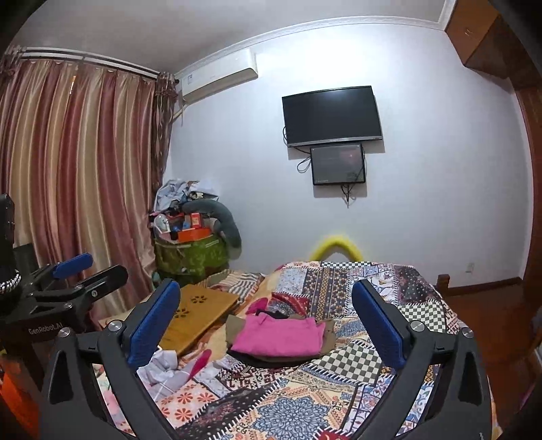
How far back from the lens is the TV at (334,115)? 1.351 m
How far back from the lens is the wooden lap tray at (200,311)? 0.815 m
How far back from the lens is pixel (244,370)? 0.478 m
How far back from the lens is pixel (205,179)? 2.001 m
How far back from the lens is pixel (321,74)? 1.357 m
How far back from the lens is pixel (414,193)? 1.271 m
